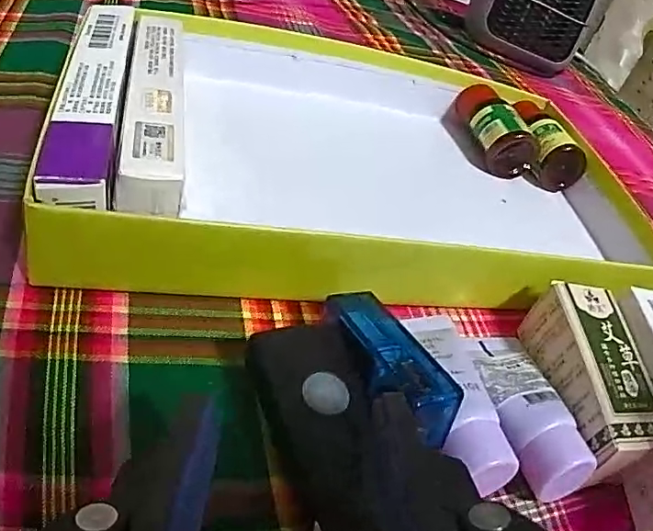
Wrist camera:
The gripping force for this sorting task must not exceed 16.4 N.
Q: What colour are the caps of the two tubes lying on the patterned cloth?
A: Pale lilac.
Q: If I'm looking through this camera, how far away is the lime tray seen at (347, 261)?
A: It's roughly 185 millimetres from the lens.
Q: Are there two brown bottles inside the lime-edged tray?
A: Yes, there are two.
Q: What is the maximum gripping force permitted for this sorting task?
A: 16.4 N.
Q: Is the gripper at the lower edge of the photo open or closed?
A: The gripper is open.
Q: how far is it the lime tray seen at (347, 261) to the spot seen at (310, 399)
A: Around 56 millimetres.
